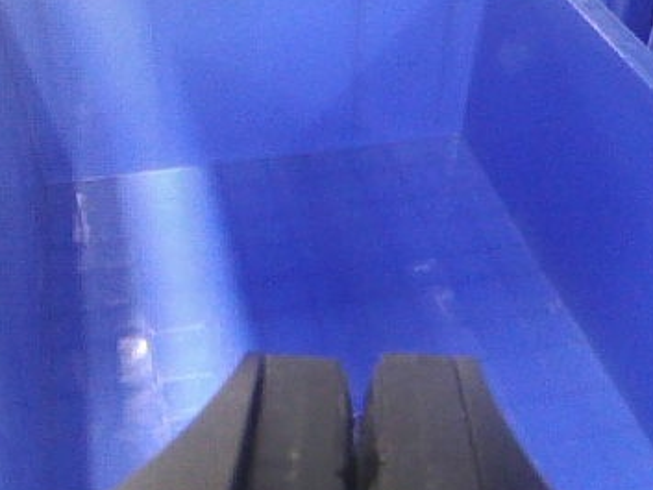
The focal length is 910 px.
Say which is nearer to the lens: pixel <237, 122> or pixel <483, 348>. pixel <483, 348>
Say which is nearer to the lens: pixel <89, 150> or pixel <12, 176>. pixel <12, 176>
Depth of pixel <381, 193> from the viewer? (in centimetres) 63.4
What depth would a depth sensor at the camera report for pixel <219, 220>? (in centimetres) 60.8
